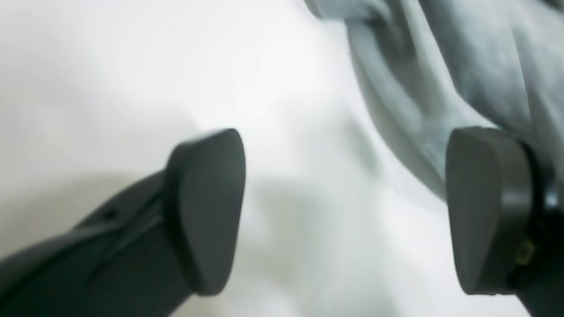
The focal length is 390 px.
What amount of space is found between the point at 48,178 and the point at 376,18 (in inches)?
6.10

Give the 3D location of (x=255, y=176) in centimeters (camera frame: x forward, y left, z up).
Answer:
(16.4, 1.0, -0.8)

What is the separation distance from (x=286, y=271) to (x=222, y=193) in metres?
0.058

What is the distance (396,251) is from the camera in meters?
0.146

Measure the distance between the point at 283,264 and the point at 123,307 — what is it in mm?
79

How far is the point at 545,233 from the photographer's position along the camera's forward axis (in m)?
0.069

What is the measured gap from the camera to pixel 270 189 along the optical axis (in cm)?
16.1

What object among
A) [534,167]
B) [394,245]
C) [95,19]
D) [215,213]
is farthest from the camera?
[95,19]

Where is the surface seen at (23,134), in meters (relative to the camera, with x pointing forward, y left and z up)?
(0.184, 0.105, 0.009)

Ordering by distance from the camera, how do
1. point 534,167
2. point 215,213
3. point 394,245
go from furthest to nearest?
point 394,245 > point 215,213 > point 534,167

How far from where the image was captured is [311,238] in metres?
0.152

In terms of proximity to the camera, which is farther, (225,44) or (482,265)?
(225,44)

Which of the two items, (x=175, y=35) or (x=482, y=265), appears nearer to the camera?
(x=482, y=265)

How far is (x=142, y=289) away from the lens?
81 mm

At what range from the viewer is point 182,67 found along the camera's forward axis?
0.187 m

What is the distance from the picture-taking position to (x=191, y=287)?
0.313 feet

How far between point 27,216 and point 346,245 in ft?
0.407

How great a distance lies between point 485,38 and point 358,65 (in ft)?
0.187

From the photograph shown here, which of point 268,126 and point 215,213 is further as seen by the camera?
point 268,126

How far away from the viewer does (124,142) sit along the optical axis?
6.94 inches

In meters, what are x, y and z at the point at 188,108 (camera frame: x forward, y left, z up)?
(0.179, 0.039, 0.021)

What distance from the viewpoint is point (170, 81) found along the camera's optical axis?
0.607 feet

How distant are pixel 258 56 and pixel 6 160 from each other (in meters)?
0.110
